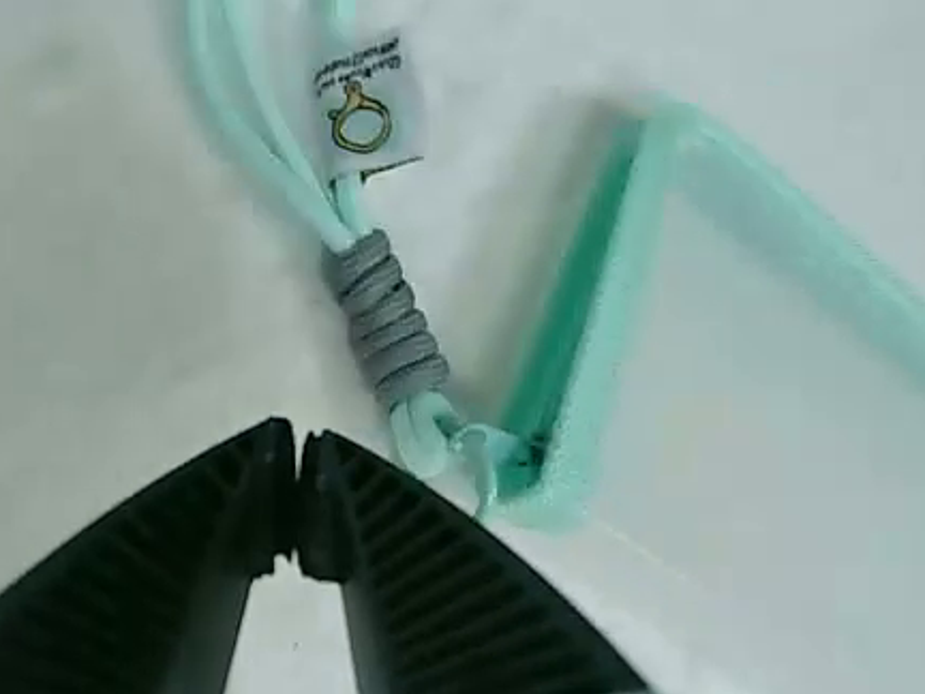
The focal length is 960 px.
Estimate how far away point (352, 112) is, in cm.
19.7
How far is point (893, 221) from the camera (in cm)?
29.5
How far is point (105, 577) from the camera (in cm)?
10.0
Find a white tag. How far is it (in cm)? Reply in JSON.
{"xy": [367, 88], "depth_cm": 19.5}
